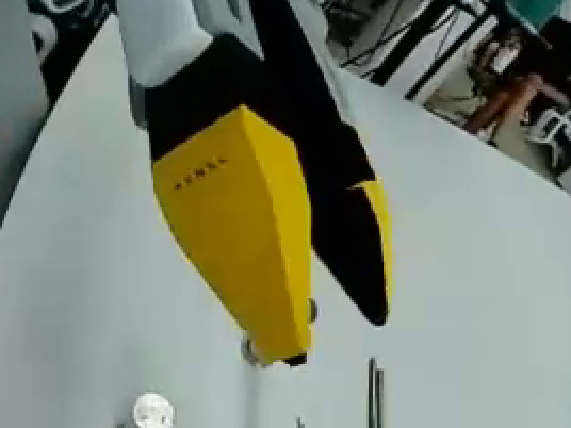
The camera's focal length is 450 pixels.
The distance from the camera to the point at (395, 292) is 382 mm.
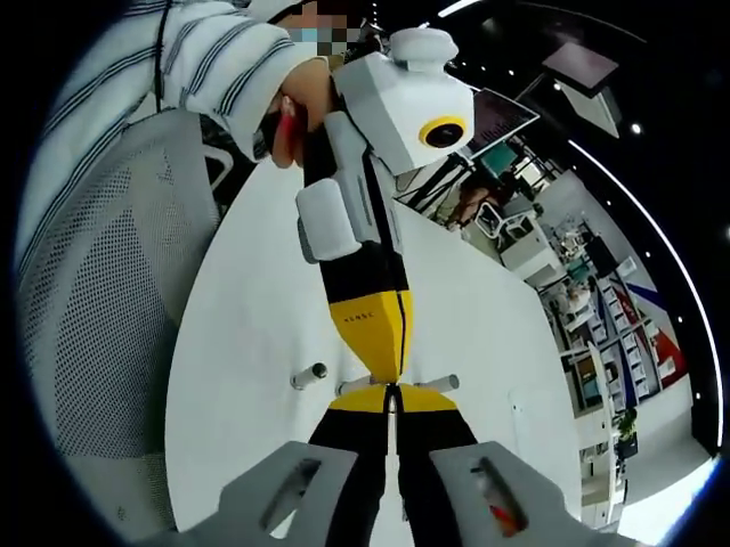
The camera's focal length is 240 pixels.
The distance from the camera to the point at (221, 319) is 203 mm.
